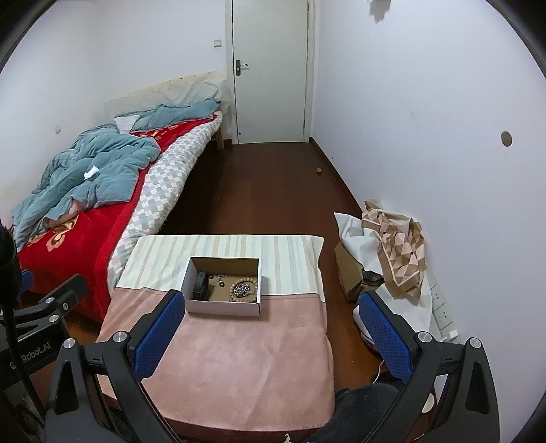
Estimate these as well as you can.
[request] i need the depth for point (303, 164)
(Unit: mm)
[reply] Maybe 1949mm.
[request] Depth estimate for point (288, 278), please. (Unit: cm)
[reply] Point (288, 278) sits about 53.0cm away.
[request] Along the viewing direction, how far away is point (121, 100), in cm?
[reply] Maybe 161.6cm.
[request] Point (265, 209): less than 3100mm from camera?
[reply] Yes.
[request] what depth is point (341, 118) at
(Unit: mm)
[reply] Its depth is about 1411mm.
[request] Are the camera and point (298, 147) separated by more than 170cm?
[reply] Yes.
